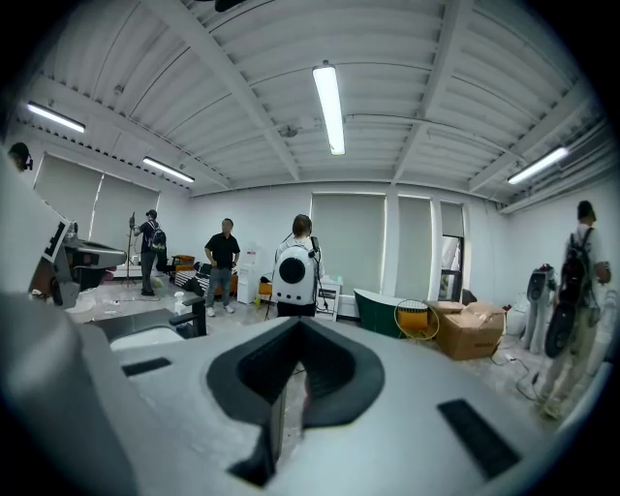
Pixel 239,306 vs pixel 372,139, which is nearer the lens?
1: pixel 372,139
2: pixel 239,306
1
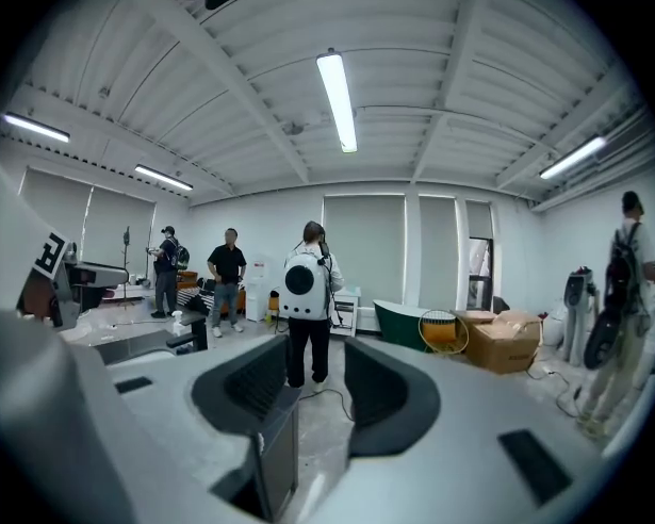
Pixel 359,152 vs pixel 372,178, which is nearer the lens?
1: pixel 359,152
2: pixel 372,178
1
